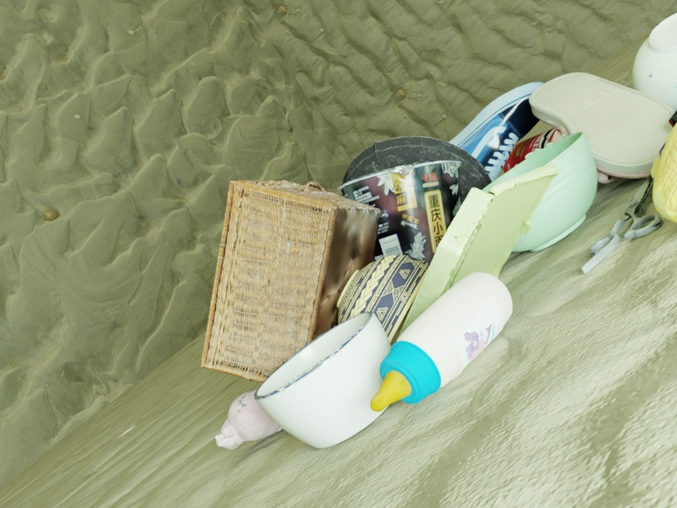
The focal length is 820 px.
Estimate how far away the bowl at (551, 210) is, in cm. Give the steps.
Opposite edges: (486, 191), (588, 142)
Actual size across the line of sight ≈ 11.4 cm
Size in pixels = √((588 - 486)² + (191 - 142)²) = 113 px
Depth = focal length × actual size / size in pixels = 820 × 11.4 / 113 = 82.7 cm
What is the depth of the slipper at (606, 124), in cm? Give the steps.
Opposite edges: (531, 94), (658, 154)
Actual size across the line of sight ≈ 15.6 cm
Size in pixels = √((658 - 531)² + (154 - 94)²) = 140 px
Depth = focal length × actual size / size in pixels = 820 × 15.6 / 140 = 91.4 cm
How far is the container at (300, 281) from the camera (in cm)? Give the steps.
Opposite edges: (290, 182), (258, 382)
Actual size across the line of sight ≈ 19.8 cm
Size in pixels = √((290 - 258)² + (382 - 182)²) = 203 px
Depth = focal length × actual size / size in pixels = 820 × 19.8 / 203 = 80.0 cm
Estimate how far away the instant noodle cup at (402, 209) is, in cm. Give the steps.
Opposite edges: (339, 188), (459, 188)
Actual size across the line of sight ≈ 12.9 cm
Size in pixels = 459 - 339 = 120 px
Depth = focal length × actual size / size in pixels = 820 × 12.9 / 120 = 88.2 cm
